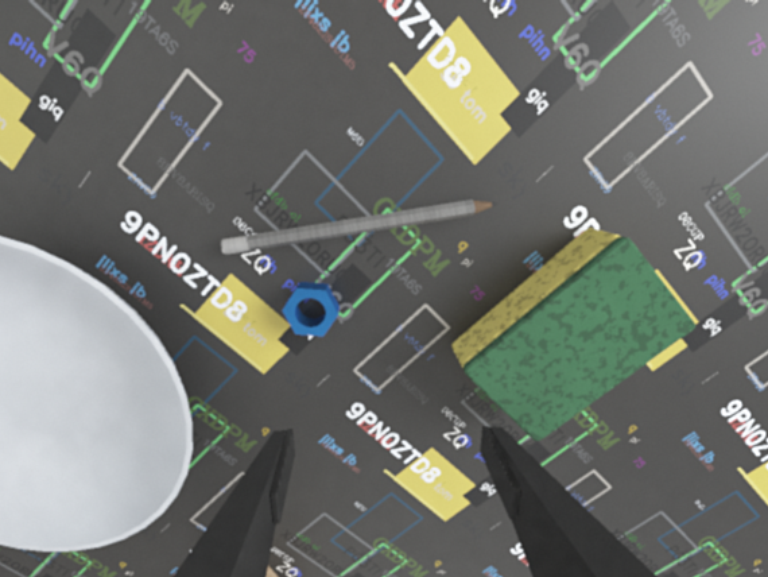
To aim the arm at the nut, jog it 4 cm left and 2 cm up.
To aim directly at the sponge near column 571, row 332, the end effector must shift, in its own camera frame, up.
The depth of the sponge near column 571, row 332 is 20 cm.
